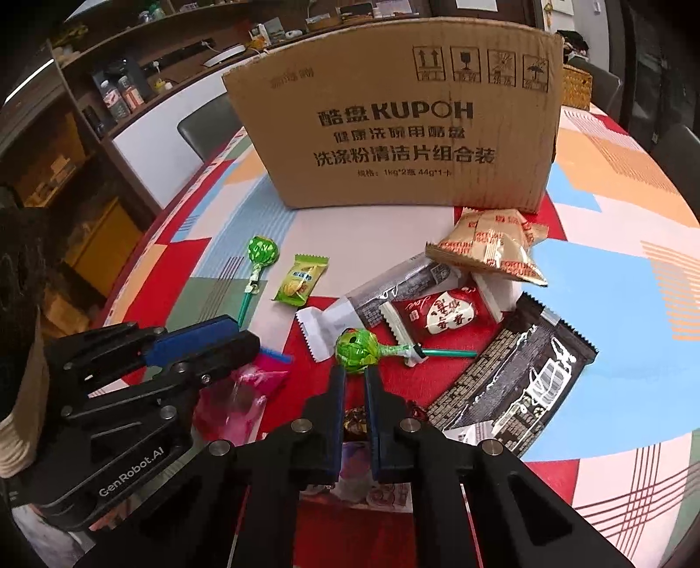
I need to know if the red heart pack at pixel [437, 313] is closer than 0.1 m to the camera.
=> No
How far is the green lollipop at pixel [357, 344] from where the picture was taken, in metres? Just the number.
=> 0.134
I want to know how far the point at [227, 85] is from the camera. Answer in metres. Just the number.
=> 0.133
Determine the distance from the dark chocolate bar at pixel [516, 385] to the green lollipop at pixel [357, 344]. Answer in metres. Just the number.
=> 0.084
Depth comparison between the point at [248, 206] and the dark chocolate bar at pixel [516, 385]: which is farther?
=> point at [248, 206]
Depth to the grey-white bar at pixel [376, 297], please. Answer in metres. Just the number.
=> 0.158
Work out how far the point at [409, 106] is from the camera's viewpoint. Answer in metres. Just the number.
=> 0.133
